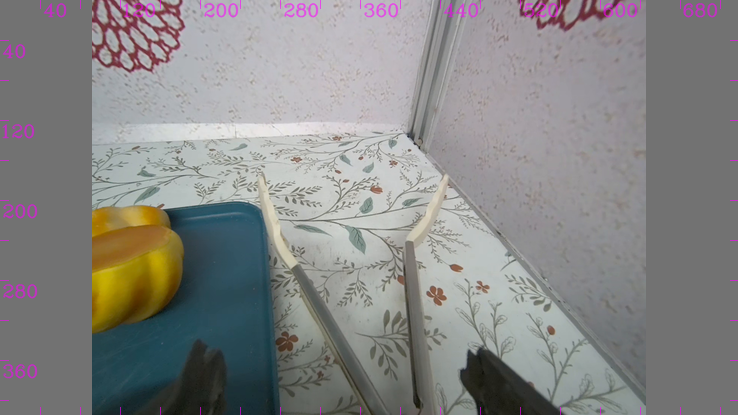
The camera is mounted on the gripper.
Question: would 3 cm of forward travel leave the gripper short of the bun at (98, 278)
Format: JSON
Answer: {"estimate": true}

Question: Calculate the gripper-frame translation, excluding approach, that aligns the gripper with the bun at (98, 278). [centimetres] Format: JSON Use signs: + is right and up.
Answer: {"right_cm": -13, "up_cm": 0}

